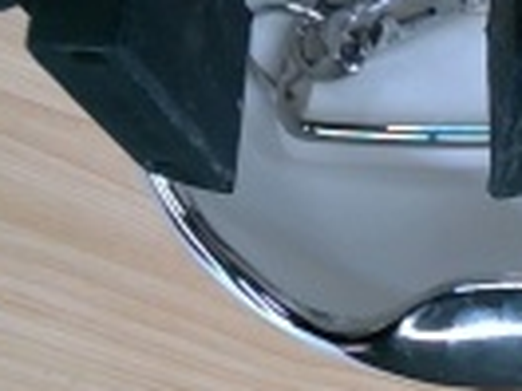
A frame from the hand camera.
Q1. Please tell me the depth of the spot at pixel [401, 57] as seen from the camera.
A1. 183 millimetres.

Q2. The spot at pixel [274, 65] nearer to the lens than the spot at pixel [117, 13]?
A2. No.

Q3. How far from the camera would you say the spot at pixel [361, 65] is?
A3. 182 millimetres.

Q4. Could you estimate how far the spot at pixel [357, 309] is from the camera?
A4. 146 millimetres.

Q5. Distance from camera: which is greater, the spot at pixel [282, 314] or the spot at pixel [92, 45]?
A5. The spot at pixel [282, 314].

